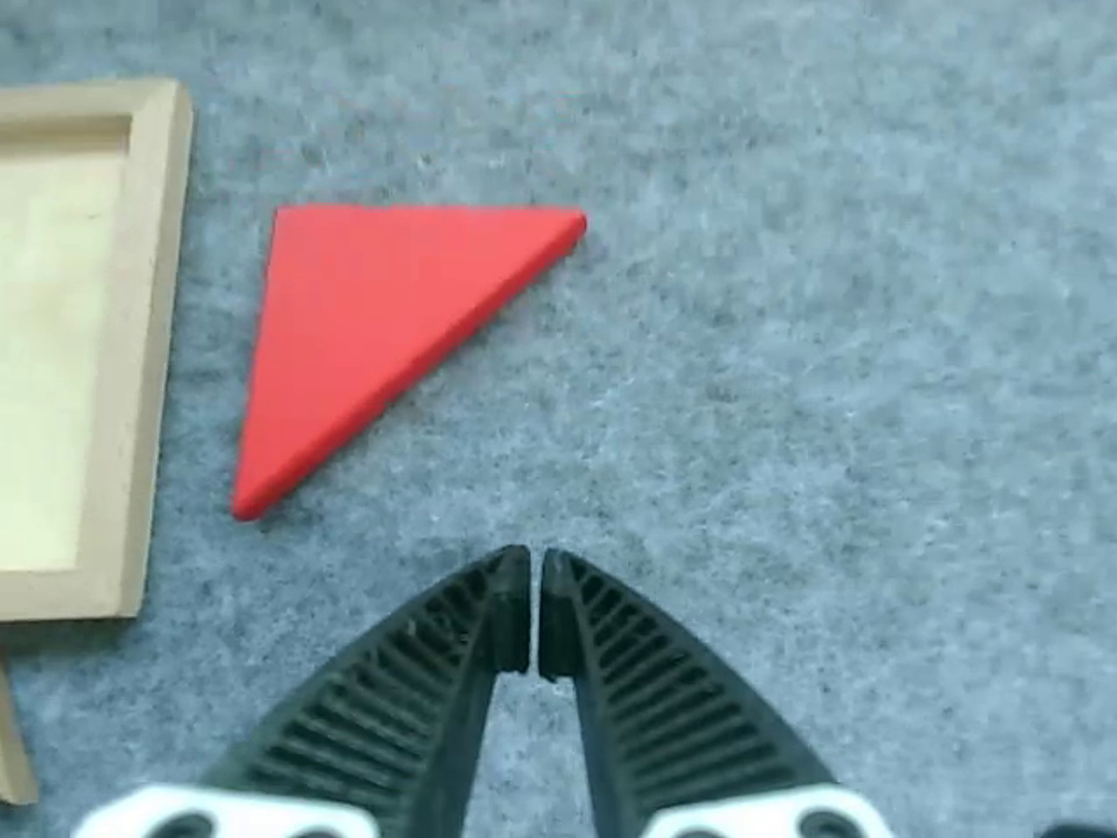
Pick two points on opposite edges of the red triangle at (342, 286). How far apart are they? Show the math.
Physical size ~ 5.1 cm
Edges: (277, 209), (421, 378)
Size in the image = sqrt((421 - 277)**2 + (378 - 209)**2) = 222 px
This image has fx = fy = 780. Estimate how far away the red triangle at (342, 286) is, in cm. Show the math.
Depth = focal length * physical size / size in the image = 780 * 5.1 / 222 = 17.9 cm
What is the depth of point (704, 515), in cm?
16.4
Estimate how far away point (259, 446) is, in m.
0.161
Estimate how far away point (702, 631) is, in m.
0.159
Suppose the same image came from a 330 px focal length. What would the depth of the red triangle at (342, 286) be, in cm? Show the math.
Depth = focal length * physical size / size in the image = 330 * 5.1 / 222 = 7.6 cm
